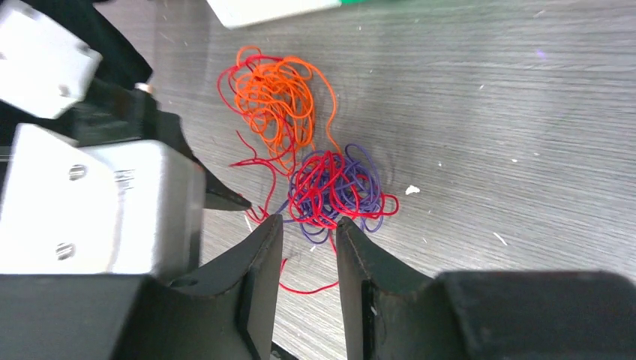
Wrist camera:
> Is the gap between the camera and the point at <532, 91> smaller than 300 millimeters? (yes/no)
Yes
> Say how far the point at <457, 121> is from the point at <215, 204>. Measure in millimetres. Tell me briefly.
Around 174 millimeters, point to point.
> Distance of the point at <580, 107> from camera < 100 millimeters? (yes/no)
No
